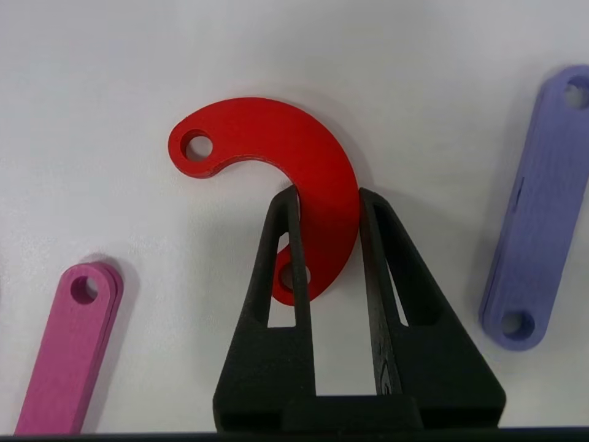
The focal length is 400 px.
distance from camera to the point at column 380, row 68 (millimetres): 128
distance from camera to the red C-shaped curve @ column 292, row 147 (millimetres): 117
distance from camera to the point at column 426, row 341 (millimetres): 75
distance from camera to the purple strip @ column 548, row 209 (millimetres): 118
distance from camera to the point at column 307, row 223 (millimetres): 118
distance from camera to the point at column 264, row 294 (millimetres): 88
